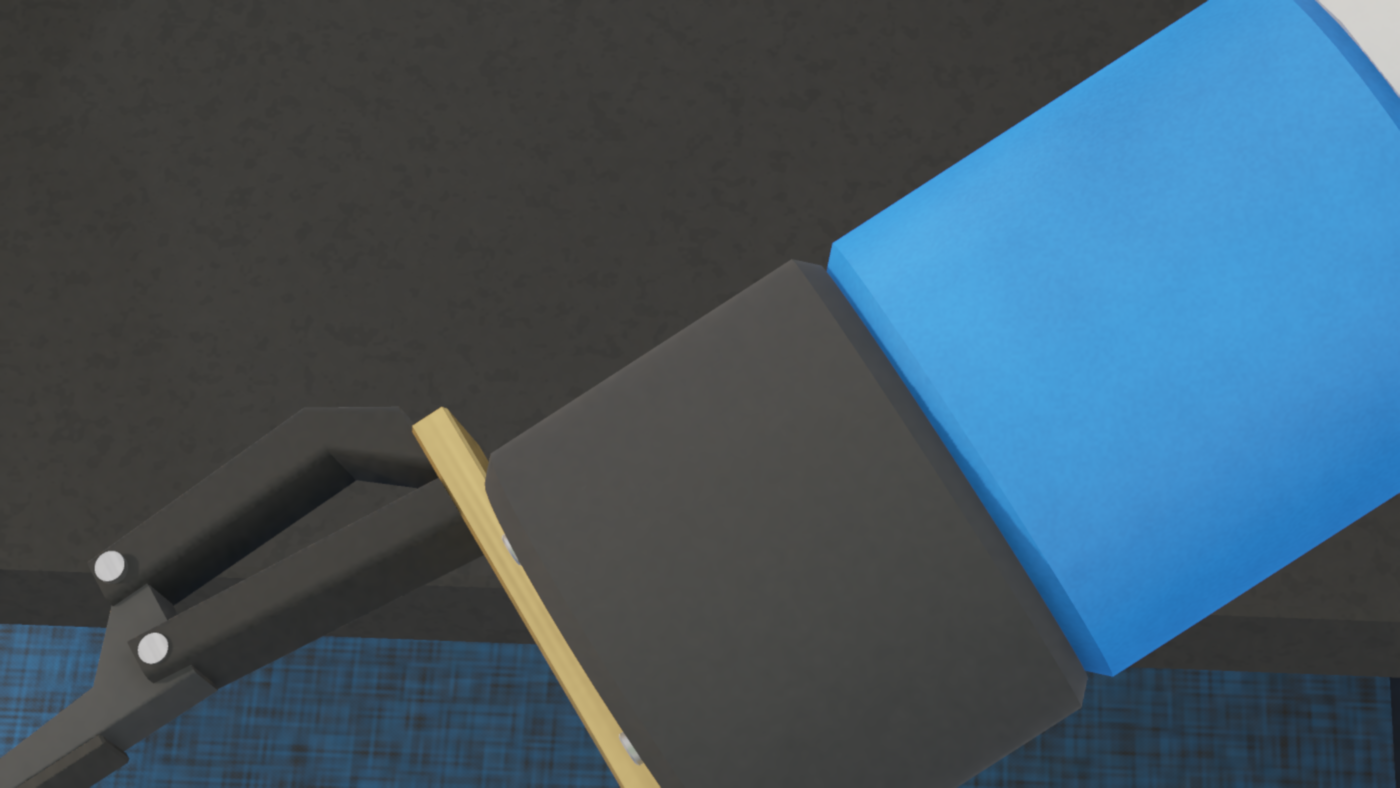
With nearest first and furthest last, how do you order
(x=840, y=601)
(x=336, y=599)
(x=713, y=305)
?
(x=840, y=601) < (x=336, y=599) < (x=713, y=305)

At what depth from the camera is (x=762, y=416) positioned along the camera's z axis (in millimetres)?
502

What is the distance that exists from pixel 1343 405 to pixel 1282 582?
0.394 meters

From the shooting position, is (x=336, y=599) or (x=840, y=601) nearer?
(x=840, y=601)

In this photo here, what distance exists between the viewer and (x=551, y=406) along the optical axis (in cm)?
91.8

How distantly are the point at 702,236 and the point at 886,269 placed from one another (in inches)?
17.15

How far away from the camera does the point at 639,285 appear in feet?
3.076

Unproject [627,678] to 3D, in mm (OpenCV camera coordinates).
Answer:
(-9, 37, 496)

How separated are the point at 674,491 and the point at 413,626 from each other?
1.365 feet

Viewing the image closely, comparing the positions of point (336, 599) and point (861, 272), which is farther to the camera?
point (336, 599)

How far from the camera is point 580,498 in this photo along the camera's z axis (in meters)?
0.506

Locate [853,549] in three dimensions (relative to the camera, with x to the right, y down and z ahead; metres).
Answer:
(0.020, 0.020, 0.496)

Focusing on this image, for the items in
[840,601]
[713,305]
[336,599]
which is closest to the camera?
[840,601]

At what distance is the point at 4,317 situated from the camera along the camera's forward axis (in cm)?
93.4

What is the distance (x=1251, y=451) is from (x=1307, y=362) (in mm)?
14

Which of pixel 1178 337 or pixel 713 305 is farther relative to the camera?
pixel 713 305

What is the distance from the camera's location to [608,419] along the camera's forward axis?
1.688 feet

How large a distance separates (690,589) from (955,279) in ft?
0.177

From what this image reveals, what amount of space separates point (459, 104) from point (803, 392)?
0.478 meters

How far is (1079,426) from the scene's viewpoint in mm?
496

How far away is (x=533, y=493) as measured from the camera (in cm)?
51.0

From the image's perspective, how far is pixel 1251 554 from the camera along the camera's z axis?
0.513 m

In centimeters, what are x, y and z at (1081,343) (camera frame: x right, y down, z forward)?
(4.9, -0.7, 49.7)
